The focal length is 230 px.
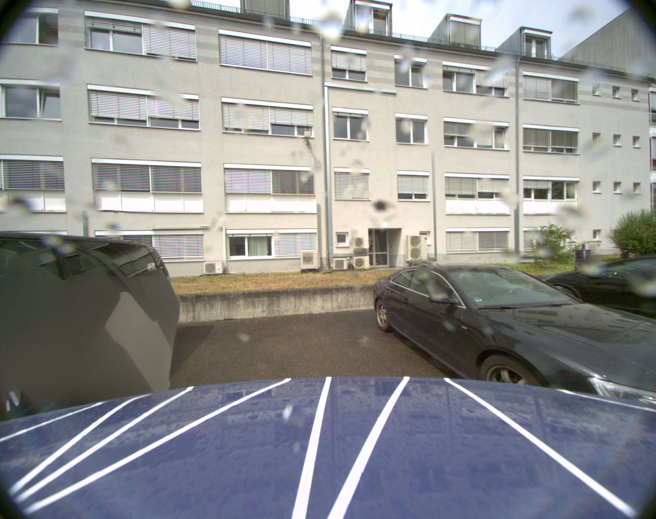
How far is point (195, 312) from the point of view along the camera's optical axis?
547 centimetres

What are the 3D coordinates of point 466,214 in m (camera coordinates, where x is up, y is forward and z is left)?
(2.70, 13.14, -7.81)

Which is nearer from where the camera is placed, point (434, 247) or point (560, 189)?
point (434, 247)

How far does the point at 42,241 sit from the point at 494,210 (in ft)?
71.9

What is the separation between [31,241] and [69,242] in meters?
1.86

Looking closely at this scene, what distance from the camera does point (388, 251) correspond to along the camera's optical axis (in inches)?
550

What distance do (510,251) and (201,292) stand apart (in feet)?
52.8

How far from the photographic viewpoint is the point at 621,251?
10974 mm

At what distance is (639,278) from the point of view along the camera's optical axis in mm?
5331

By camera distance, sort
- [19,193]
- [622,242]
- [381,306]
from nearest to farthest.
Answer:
[381,306]
[19,193]
[622,242]

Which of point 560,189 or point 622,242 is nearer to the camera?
point 622,242

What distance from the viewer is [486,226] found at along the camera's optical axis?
13.2m

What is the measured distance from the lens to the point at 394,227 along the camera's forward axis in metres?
12.1

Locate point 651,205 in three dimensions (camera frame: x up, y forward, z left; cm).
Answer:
(382, 1554, -2174)

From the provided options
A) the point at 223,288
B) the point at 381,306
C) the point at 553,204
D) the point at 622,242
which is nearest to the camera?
the point at 381,306

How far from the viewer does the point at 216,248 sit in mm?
10620

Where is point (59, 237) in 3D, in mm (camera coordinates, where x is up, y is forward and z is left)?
(1013, 9556, 11197)

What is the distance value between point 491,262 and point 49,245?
69.7 ft

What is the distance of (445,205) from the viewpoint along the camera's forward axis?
41.6ft

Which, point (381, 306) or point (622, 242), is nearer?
point (381, 306)

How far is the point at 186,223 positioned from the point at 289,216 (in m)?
4.63

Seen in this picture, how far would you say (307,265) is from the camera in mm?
10989

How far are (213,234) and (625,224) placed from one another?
19760mm
